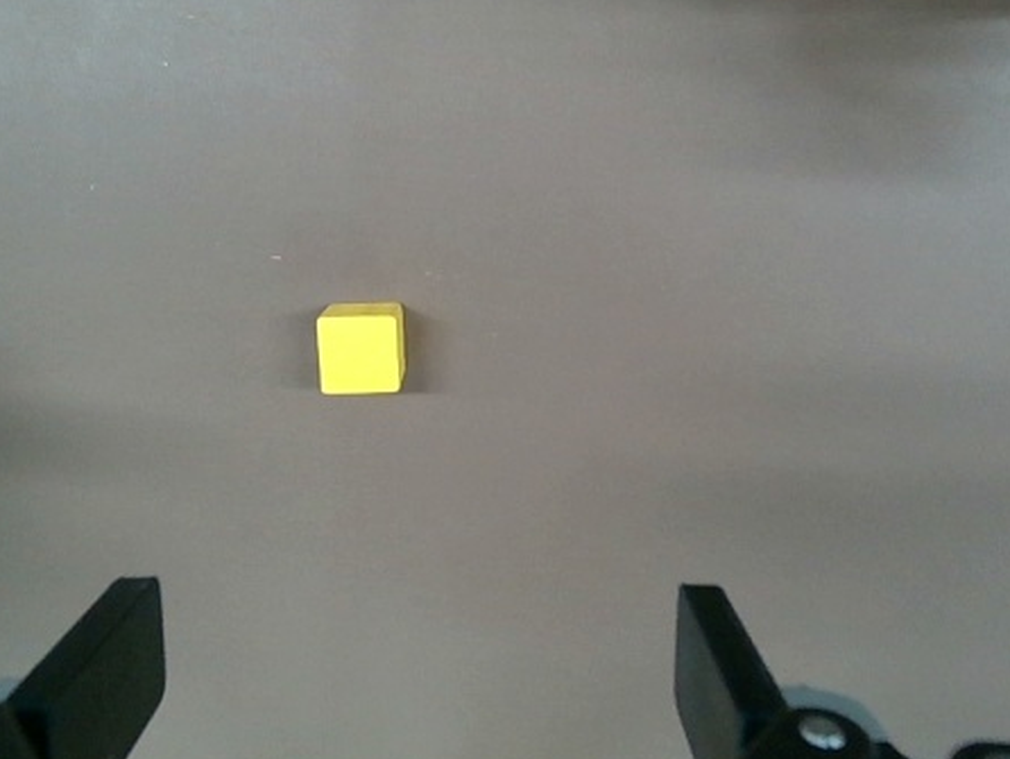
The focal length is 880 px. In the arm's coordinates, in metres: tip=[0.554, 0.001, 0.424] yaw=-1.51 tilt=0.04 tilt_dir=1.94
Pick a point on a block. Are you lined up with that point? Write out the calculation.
Block: at (361, 334)
Going straight down, the gripper lands at: (485, 294)
Gap right in the image ≈ -0.074 m
Gap up in the image ≈ -0.017 m
Image right, in the arm's axes = (cos(yaw), sin(yaw)) = (cos(-1.51), sin(-1.51)) = (0.061, -0.998)
Image up, in the arm's axes = (-sin(yaw), cos(yaw)) = (0.998, 0.061)
Move = gap right × image right + gap up × image up = -0.074 × (0.061, -0.998) + (-0.017) × (0.998, 0.061) = (-0.021, 0.073) m
Goal = tip + move = (0.554, 0.001) + (-0.021, 0.073) = (0.533, 0.074) m
Length of the move = √((-0.021)² + 0.073²) = 0.076 m
Lined up (within 0.02 m)? 0.076 ≥ 0.02, so no
